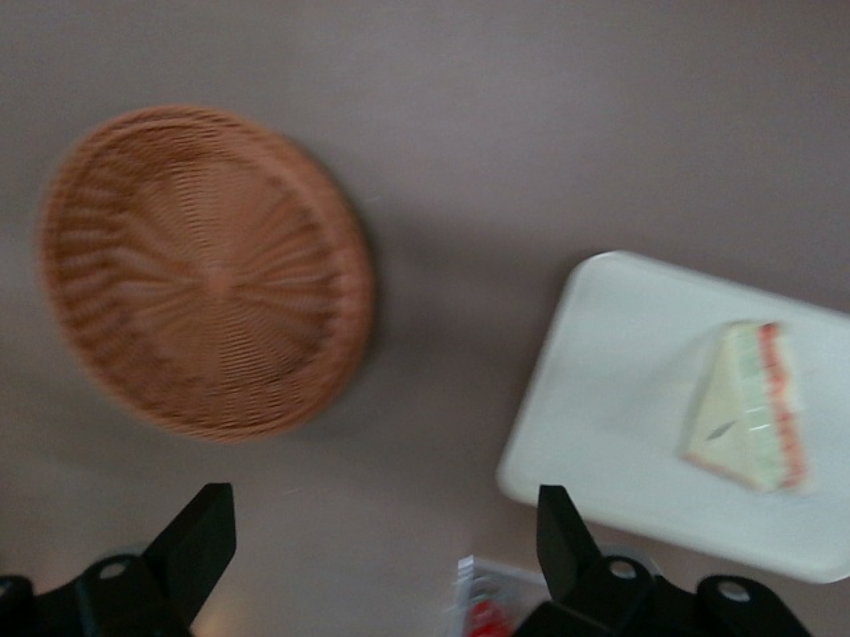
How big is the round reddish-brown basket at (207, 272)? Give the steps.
True size ~ 29.3 cm
Opposite edges: (79, 144), (332, 398)
Size in pixels = sqrt((332 - 79)**2 + (398 - 144)**2) = 359 px
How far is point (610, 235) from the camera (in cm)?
45.0
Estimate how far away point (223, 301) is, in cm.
48.4
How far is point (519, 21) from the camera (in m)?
0.405
